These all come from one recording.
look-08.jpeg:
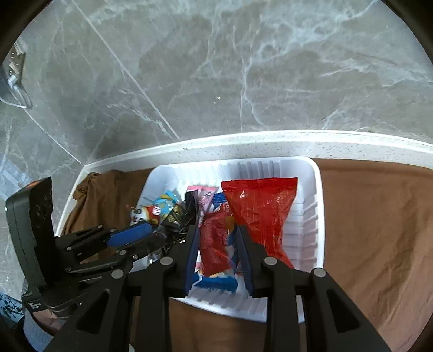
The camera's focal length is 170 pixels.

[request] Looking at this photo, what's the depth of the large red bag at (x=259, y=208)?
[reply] 141 mm
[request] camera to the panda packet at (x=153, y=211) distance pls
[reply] 215 mm
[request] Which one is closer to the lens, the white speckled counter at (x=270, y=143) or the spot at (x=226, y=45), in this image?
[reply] The spot at (x=226, y=45)
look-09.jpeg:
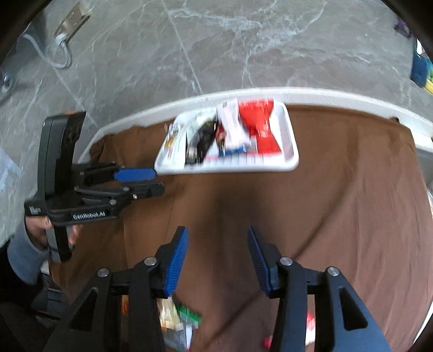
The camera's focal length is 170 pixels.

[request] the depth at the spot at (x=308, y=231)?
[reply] 206 mm
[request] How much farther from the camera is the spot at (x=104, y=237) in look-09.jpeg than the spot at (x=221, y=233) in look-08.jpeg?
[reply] 145 mm
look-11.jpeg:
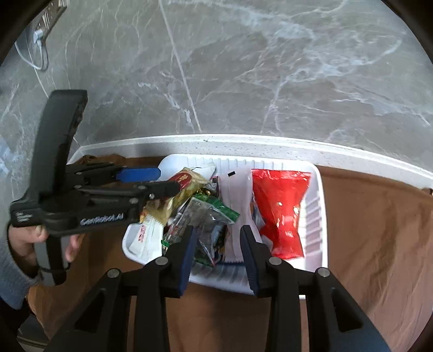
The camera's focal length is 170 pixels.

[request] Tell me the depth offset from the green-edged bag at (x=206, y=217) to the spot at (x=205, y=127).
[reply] 77 mm
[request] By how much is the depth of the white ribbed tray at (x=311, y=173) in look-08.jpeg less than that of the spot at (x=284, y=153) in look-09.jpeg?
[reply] 102 mm
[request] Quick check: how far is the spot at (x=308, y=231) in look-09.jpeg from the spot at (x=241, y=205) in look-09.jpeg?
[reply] 112 mm
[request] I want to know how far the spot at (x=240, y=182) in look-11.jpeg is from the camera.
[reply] 190 mm
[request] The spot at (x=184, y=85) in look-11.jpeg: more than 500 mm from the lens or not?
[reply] No
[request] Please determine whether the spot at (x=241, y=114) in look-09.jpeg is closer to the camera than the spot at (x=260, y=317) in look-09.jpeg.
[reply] No
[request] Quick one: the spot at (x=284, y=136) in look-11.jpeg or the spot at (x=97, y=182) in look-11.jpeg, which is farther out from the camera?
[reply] The spot at (x=284, y=136) in look-11.jpeg
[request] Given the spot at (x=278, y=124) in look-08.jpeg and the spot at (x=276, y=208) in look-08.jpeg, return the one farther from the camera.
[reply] The spot at (x=278, y=124) in look-08.jpeg
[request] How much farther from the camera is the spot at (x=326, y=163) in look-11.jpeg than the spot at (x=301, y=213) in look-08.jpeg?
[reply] 41 mm
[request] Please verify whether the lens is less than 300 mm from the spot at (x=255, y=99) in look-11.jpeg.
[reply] Yes
